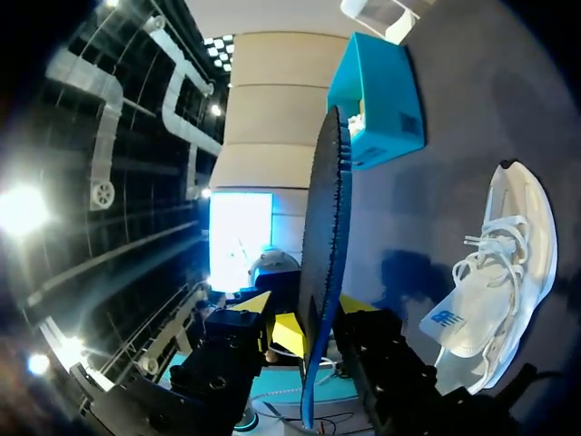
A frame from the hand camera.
Q1. Is it more than 1 m from the camera to the spot at pixel (x=352, y=72)? Yes or no?
A1. No.

Q2. For the spot at pixel (x=179, y=120) and the spot at pixel (x=409, y=212), whose distance to the camera is larger?
A2. The spot at pixel (x=179, y=120).

Q3. what depth is the spot at pixel (x=403, y=179) at
Give it in metres. A rough figure will do.
A3. 0.4 m.

Q4. How much is the distance from the spot at pixel (x=409, y=212) to the spot at pixel (x=179, y=120) in metres? A rough figure will do.
A4. 5.8 m.

Q5. quick q: the spot at pixel (x=260, y=193) farther from cam than the spot at pixel (x=171, y=255)? Yes or no?
A5. No.

Q6. Does the gap between the lens and the spot at pixel (x=192, y=100) exceed 10 m? Yes or no?
A6. No.

